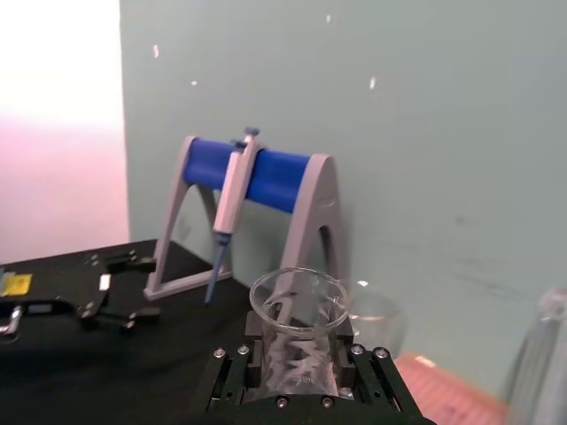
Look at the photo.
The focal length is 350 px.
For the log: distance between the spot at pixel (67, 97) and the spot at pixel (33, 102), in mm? 79 mm
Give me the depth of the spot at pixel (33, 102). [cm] 87.8 cm
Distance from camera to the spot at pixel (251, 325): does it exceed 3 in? yes
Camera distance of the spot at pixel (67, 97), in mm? 921 mm
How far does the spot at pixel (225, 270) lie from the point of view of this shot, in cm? 69.7 cm
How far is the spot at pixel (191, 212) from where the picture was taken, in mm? 801 mm
